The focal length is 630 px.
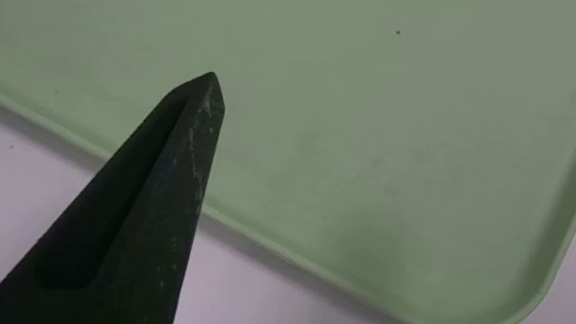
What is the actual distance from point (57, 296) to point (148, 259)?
14mm

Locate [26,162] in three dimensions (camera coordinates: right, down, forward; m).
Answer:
(-0.085, 0.000, 0.228)

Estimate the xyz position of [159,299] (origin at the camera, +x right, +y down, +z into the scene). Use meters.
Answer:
(-0.017, 0.019, 0.095)

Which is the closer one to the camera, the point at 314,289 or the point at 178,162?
the point at 178,162

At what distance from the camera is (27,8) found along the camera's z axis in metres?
0.230

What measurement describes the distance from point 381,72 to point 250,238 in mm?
73

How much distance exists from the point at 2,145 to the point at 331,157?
0.109m

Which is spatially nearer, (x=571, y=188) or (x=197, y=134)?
(x=197, y=134)

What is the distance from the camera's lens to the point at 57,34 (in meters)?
0.229

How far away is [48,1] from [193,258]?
0.332ft

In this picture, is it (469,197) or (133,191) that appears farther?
(469,197)

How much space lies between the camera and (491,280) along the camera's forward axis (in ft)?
0.702

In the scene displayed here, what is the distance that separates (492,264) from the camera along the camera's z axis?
214mm

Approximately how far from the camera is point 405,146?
220 millimetres

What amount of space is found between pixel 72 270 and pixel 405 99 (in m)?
0.157

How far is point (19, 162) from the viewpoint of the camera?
0.748 feet

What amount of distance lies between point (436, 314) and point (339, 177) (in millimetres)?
58

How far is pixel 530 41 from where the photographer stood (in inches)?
8.70

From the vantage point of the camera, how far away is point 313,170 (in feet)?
0.723

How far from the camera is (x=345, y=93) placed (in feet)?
0.730

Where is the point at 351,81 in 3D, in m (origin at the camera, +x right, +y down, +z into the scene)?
(0.023, -0.029, 0.223)
